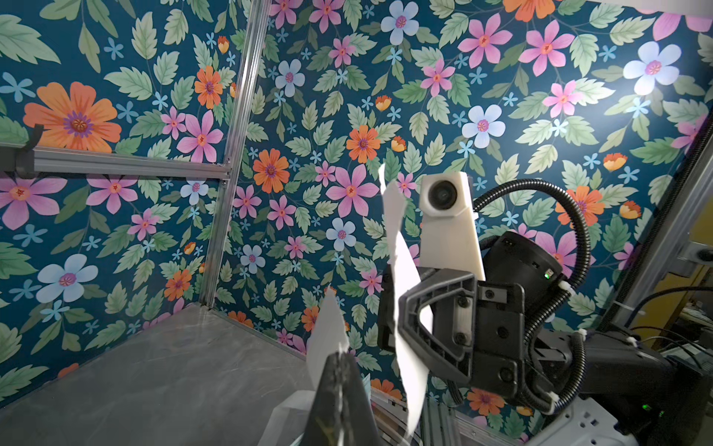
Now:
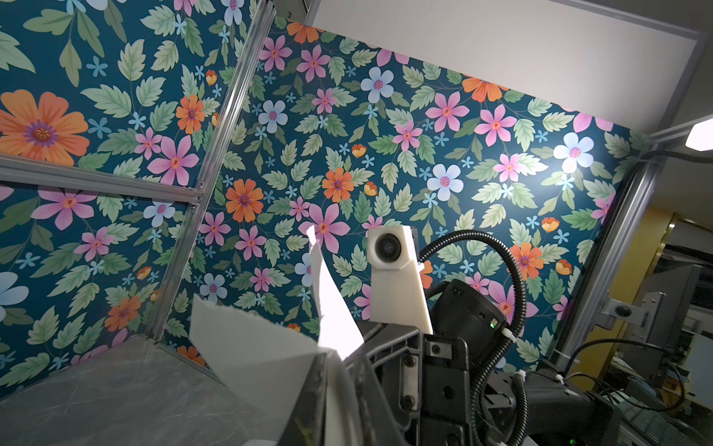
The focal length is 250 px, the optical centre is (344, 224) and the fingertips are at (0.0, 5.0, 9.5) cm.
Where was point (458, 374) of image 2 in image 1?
[513, 316]
